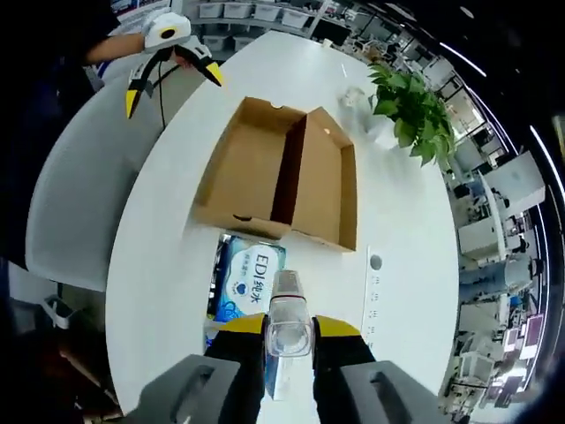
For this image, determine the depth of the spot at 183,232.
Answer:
About 31.1 centimetres.
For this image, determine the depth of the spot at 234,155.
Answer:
About 38.4 centimetres.
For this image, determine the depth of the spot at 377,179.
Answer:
About 51.8 centimetres.
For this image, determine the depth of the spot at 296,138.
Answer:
About 39.3 centimetres.
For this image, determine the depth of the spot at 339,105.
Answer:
About 58.9 centimetres.
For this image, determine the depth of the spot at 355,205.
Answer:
About 39.9 centimetres.
